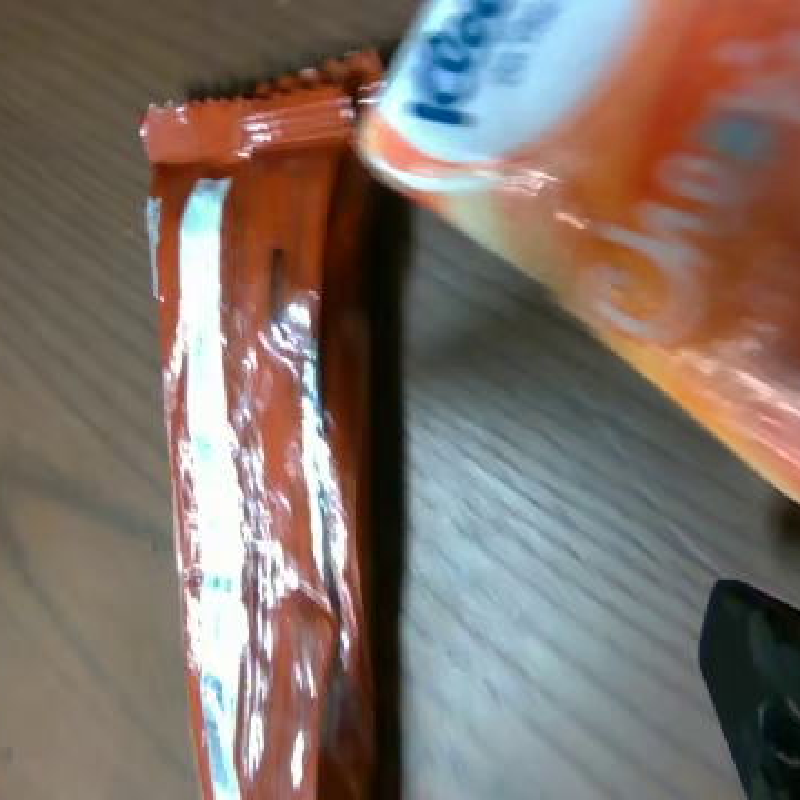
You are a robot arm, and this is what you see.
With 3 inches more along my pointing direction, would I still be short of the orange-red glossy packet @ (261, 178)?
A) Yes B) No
B) No

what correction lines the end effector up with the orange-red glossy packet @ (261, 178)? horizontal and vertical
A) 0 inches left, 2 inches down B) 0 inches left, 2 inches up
B) 0 inches left, 2 inches up

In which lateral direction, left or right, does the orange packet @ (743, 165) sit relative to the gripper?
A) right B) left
A) right

